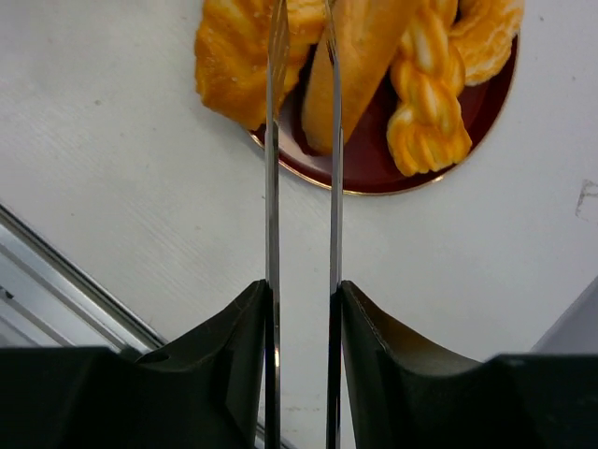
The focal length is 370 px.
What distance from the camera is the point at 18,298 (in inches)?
12.30

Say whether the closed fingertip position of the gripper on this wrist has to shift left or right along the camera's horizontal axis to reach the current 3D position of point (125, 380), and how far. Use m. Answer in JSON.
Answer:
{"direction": "left", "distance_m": 0.016}

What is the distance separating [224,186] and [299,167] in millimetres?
71

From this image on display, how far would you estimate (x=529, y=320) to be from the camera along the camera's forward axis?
0.435 meters

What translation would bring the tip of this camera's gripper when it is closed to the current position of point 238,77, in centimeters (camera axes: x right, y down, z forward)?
(-4.8, -12.9, 11.5)

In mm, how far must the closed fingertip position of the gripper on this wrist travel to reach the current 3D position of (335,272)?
204

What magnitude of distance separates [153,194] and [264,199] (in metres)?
0.100

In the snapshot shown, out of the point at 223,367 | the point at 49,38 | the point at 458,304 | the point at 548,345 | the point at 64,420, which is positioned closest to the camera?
the point at 64,420

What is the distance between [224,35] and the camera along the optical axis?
253mm

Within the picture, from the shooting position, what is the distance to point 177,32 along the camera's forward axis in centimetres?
31.7

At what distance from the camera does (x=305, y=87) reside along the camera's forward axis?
1.025 ft

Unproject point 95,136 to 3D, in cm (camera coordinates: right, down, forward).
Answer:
(-18.1, -8.1, 31.3)

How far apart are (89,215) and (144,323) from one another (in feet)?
0.356

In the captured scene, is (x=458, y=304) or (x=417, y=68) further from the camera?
(x=458, y=304)

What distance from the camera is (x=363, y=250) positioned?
378 millimetres

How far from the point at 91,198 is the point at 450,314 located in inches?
15.02

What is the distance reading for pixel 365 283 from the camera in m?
0.383

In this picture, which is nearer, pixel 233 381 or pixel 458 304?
pixel 233 381

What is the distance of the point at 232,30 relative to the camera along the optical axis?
0.252 meters

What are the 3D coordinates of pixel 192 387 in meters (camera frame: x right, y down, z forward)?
(-0.014, 0.020, 0.046)

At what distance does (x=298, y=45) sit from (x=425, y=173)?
0.174 m

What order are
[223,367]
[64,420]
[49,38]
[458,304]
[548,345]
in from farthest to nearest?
[548,345]
[458,304]
[49,38]
[223,367]
[64,420]

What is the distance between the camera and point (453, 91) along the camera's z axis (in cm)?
31.7

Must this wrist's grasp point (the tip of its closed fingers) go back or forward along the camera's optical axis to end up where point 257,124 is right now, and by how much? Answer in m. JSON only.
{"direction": "forward", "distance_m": 0.143}

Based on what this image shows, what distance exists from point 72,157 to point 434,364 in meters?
0.342

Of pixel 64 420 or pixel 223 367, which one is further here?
pixel 223 367

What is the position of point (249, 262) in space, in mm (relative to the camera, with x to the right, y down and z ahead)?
(-54, 31, 354)
